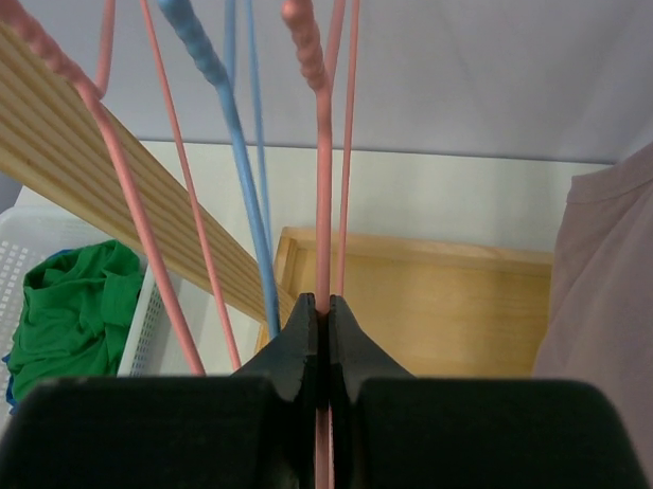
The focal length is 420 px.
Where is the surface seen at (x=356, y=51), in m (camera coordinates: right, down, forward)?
(0.033, -0.213, 0.458)

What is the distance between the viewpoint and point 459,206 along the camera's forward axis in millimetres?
597

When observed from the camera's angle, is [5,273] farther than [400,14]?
Yes

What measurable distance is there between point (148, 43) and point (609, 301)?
54.6cm

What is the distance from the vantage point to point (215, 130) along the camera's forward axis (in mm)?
667

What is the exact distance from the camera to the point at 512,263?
1.697ft

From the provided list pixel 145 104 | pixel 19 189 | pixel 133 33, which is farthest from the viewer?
pixel 19 189

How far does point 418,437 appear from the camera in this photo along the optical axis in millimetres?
31

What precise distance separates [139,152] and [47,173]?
5.7 centimetres

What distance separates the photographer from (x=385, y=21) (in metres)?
0.425

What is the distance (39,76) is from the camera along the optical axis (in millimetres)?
150

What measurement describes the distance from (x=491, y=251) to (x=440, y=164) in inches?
6.81

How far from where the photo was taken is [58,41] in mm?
524

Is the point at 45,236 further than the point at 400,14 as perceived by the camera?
Yes

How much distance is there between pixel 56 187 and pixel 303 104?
447 mm

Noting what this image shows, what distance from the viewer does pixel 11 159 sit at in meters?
0.146

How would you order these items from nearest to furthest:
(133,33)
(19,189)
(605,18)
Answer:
(605,18) < (133,33) < (19,189)

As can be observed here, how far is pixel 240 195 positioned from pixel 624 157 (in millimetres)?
561

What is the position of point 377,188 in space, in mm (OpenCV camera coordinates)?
(77, -84, 627)

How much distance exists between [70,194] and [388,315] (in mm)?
437

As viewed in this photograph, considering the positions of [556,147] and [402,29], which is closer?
[402,29]

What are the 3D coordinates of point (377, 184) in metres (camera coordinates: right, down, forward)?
(0.078, -0.090, 0.629)

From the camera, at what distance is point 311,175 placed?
65.2 cm
